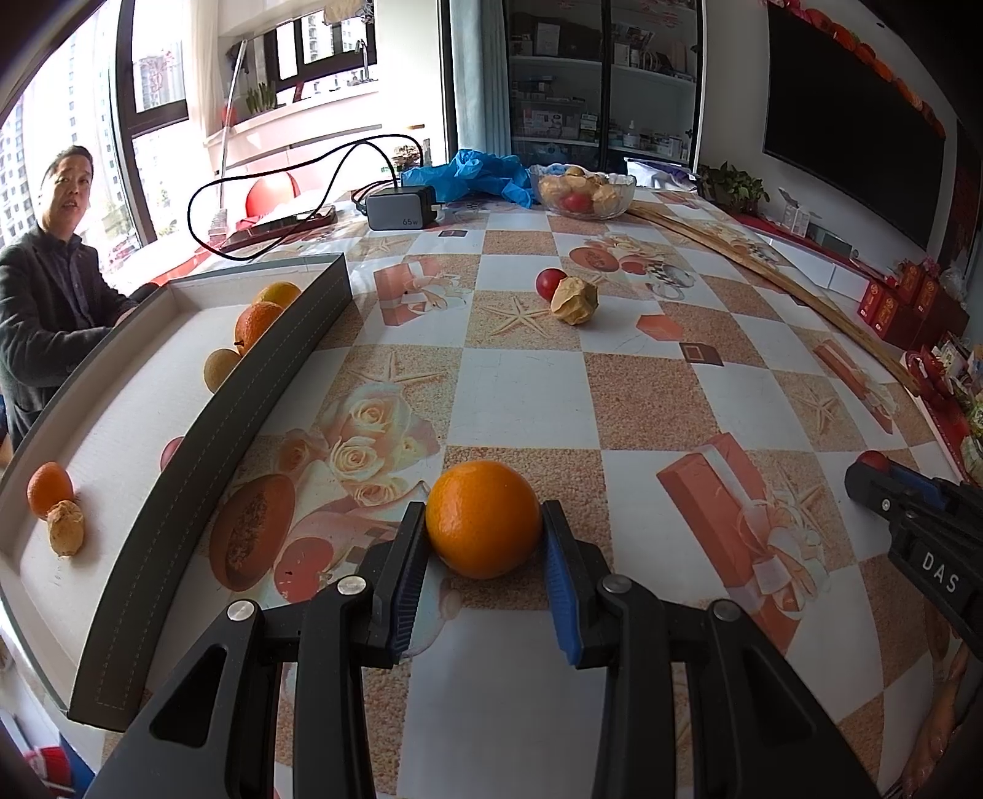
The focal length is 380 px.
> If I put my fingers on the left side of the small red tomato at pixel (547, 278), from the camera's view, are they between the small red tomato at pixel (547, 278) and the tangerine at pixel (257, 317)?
Yes.
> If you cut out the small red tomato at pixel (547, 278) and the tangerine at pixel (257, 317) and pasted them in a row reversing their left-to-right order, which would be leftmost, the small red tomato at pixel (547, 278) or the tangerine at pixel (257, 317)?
The small red tomato.
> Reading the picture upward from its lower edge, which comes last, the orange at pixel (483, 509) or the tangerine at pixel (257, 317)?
The tangerine.
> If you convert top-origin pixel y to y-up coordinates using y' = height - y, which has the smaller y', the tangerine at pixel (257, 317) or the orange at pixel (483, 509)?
The orange.
